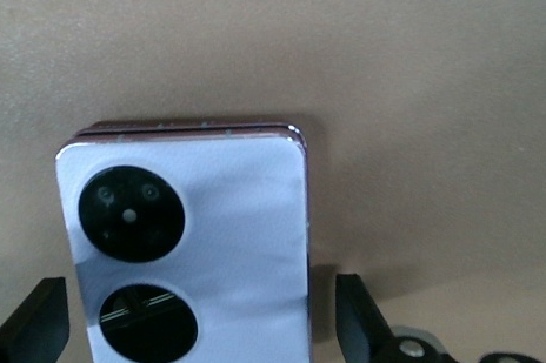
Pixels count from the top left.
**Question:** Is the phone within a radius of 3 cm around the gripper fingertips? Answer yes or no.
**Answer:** no

